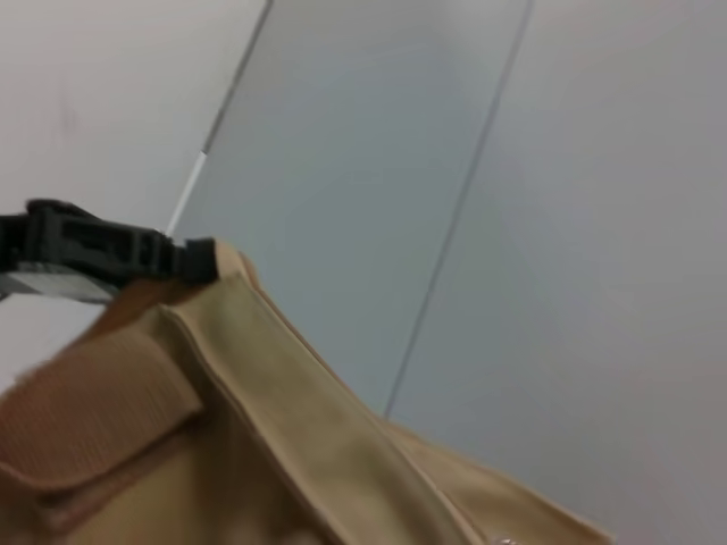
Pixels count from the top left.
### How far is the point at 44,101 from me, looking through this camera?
732 millimeters, roughly.

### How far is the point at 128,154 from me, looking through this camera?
799 millimeters, roughly.

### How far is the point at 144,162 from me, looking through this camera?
813 millimeters, roughly.

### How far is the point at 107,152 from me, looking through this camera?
784 millimeters, roughly.

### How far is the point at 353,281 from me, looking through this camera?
650 millimeters, roughly.

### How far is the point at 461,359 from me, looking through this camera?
568 millimeters, roughly.

